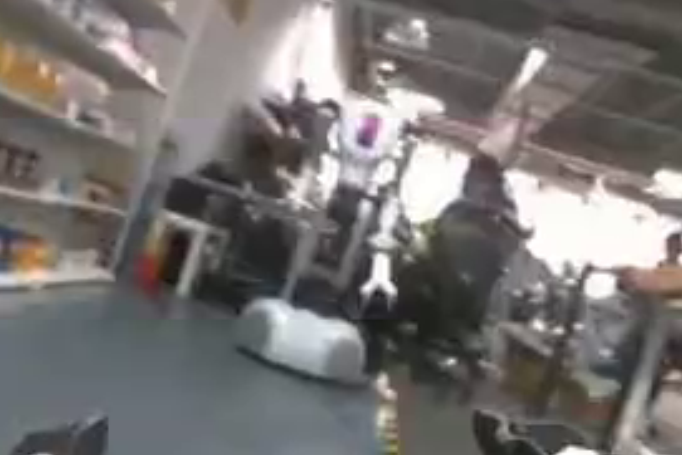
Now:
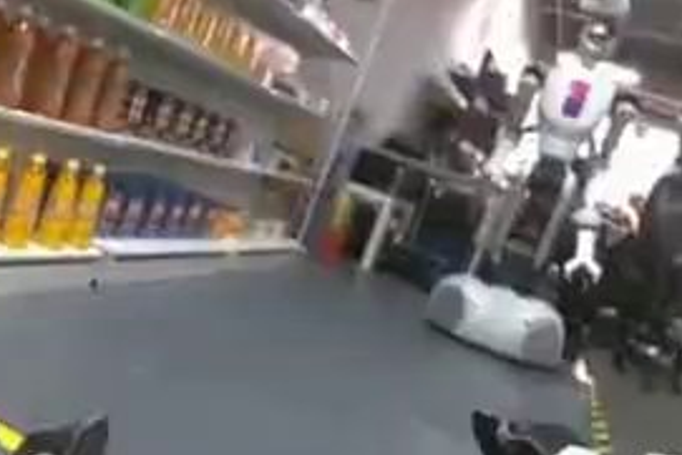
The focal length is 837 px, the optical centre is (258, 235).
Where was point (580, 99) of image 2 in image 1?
[372, 131]
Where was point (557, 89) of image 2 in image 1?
[352, 121]
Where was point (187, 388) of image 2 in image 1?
out of view
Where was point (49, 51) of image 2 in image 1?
out of view
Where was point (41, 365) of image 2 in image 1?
out of view
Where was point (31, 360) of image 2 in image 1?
out of view
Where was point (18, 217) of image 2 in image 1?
out of view
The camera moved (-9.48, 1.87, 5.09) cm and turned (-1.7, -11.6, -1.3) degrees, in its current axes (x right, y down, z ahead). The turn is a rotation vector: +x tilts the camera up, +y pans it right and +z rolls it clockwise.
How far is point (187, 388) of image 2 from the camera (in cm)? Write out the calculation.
In image 1: out of view, so can't triangulate
Estimated depth ~ 185.0 cm
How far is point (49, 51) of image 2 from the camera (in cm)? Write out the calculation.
In image 1: out of view, so can't triangulate
Estimated depth ~ 196.8 cm
